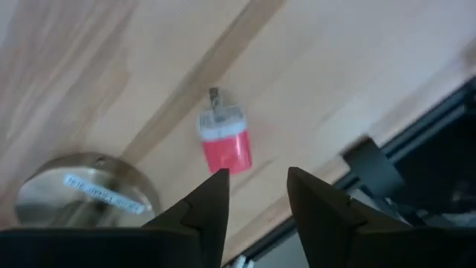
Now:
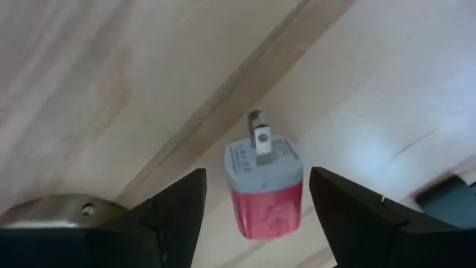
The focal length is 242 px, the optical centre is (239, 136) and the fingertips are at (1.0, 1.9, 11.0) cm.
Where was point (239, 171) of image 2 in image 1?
[203, 127]
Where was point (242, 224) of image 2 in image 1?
[209, 164]
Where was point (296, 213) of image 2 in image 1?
[246, 154]
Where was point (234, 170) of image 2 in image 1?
[200, 127]
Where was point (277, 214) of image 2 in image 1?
[231, 155]
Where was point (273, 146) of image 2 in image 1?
[227, 110]
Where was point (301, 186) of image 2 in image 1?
[246, 134]
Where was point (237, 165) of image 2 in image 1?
[203, 124]
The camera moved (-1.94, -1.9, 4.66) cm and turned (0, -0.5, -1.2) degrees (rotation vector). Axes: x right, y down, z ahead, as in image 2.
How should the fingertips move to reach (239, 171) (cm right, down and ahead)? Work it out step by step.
In image 1: (203, 127)
Lens distortion: small
Without the rotation = (203, 127) rotated by (0, 0.5, 1.2) degrees = (205, 126)
Parallax in y = 126 - 171 = -45 px
Pixels from centre = 126 - 136 = -10 px
Depth = (focal length · move down - pixels from centre · move ahead) / parallax = (242 · (-1.9) - (-10) · 4.66) / (-45) = (-459.8 - (-46.6)) / (-45) = -413.2 / (-45) = 9.2 cm
Right of the camera = (x - centre x) · depth / focal length = (239 - 239) · 9.2 / 242 = 0.0 cm
Down from the camera = (y - centre y) · depth / focal length = (171 - 136) · 9.2 / 242 = 1.3 cm
Offset = (right, down, depth) - fingertips = (0.0, 1.3, 9.2) - (1.0, 1.9, 11.0) = (-1.0, -0.6, -1.8) cm
Would the fingertips close on that exact spot? maybe
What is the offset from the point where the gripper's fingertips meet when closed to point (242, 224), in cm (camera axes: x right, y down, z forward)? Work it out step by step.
In image 1: (209, 164)
Lens distortion: small
Without the rotation = (209, 164) rotated by (0, 0.5, 1.2) degrees = (211, 163)
Parallax in y = 163 - 224 = -61 px
Pixels from centre = 163 - 136 = 27 px
Depth = (focal length · move down - pixels from centre · move ahead) / parallax = (242 · (-1.9) - 27 · 4.66) / (-61) = (-459.8 - 125.82) / (-61) = -585.62 / (-61) = 9.6 cm
Right of the camera = (x - centre x) · depth / focal length = (242 - 239) · 9.6 / 242 = 0.1 cm
Down from the camera = (y - centre y) · depth / focal length = (224 - 136) · 9.6 / 242 = 3.5 cm
Offset = (right, down, depth) - fingertips = (0.1, 3.5, 9.6) - (1.0, 1.9, 11.0) = (-0.9, 1.6, -1.4) cm
Would the fingertips close on that exact spot? maybe
